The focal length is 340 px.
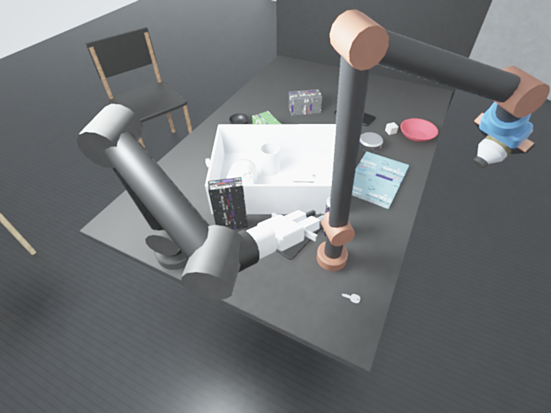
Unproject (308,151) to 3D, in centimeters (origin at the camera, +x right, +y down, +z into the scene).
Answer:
(12.1, -20.1, 122.8)

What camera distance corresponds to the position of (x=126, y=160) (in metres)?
0.609

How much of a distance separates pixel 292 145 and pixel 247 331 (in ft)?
3.393

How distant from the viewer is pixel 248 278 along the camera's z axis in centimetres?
88.8

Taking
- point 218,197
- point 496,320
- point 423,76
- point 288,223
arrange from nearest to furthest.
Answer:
point 423,76 → point 288,223 → point 218,197 → point 496,320

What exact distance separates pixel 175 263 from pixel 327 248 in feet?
1.304

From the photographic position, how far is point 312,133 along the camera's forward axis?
3.847 feet

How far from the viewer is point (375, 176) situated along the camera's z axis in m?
1.133

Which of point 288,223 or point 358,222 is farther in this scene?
point 358,222

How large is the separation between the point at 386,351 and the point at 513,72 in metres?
1.457

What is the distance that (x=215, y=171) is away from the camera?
1079mm

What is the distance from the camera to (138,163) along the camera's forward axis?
1.987 feet

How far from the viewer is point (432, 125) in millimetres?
1294

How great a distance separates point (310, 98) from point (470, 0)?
699 millimetres

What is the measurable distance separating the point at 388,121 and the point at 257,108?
54.3cm

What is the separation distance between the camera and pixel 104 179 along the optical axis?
253.8 cm

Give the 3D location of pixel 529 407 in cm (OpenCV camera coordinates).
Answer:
(112.5, 89.1, 149.6)

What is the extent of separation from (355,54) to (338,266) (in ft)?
1.820

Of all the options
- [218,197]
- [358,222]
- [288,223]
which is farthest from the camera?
[358,222]

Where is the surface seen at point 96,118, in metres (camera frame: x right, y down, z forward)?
(-0.340, -0.168, 0.641)

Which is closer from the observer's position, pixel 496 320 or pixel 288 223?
pixel 288 223

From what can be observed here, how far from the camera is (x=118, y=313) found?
1.818 meters

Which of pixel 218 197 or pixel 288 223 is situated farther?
pixel 218 197
